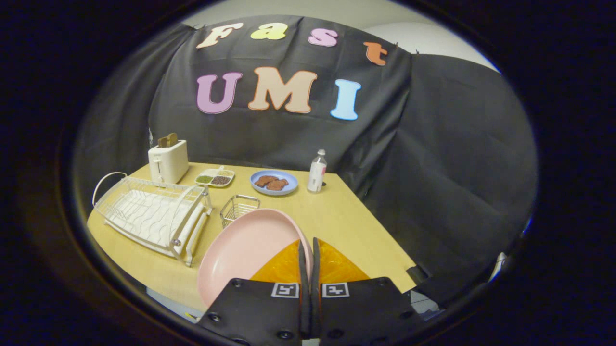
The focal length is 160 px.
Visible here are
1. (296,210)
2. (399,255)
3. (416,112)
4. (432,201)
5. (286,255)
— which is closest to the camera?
(286,255)

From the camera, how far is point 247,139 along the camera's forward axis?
82.7 centimetres

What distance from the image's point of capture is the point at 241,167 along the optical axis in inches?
31.17

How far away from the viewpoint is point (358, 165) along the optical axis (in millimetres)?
1006

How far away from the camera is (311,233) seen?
450 millimetres

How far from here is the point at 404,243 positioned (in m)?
0.787

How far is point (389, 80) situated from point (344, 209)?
3.271 feet

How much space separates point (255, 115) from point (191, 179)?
1.695 feet

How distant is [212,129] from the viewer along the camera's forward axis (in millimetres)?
756

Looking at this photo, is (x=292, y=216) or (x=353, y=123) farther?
(x=353, y=123)

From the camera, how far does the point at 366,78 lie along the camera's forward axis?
2.461 feet

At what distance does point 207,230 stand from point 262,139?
25.44 inches

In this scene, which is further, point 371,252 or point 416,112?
point 416,112

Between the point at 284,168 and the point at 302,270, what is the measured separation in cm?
88.2

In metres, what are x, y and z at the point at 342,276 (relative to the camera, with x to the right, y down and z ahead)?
(0.019, 0.066, 0.074)

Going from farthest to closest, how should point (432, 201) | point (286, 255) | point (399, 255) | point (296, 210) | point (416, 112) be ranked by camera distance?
point (416, 112) > point (432, 201) > point (296, 210) > point (399, 255) > point (286, 255)

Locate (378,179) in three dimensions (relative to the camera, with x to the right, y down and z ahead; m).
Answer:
(0.492, 0.002, 1.065)

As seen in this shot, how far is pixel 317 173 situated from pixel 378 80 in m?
0.836

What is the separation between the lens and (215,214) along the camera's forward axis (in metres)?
0.433

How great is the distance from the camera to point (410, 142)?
81.3 cm

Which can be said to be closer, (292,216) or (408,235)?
(292,216)

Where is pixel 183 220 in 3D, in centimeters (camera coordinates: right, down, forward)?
(-27.6, 10.3, 24.7)

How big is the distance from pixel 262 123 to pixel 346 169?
0.617 m
